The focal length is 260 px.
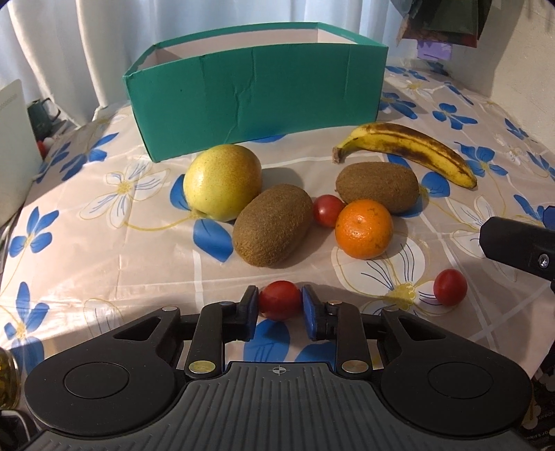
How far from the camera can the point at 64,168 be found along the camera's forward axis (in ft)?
0.923

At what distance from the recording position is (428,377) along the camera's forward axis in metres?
0.051

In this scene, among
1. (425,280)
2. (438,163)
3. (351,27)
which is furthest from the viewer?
(351,27)

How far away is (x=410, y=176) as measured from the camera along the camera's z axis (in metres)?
0.192

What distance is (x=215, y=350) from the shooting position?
6.9 centimetres

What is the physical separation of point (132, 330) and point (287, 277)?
11.8 centimetres

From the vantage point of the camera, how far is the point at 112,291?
0.561 feet

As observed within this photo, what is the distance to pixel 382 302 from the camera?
16.4cm

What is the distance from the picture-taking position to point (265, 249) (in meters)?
0.162

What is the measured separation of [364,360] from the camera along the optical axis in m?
0.063

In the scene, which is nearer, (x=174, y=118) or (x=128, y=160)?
(x=174, y=118)

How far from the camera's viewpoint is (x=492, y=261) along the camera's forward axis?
0.577 feet

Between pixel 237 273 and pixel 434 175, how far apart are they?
0.758 feet

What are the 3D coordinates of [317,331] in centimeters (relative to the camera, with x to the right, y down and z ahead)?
(1.6, 4.2, 10.0)

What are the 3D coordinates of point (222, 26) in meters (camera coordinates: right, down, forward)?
(-0.118, -0.429, 0.416)

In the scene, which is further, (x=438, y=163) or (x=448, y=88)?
(x=448, y=88)

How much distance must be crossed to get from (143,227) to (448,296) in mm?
251

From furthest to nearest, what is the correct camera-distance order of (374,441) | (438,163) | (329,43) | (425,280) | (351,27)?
(351,27)
(438,163)
(329,43)
(425,280)
(374,441)

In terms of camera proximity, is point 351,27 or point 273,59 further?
point 351,27

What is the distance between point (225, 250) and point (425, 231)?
16.7 cm

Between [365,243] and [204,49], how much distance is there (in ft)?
1.286

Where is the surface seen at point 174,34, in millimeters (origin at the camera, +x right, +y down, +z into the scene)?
(-209, -393, 382)

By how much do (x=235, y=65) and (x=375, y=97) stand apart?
0.174 meters
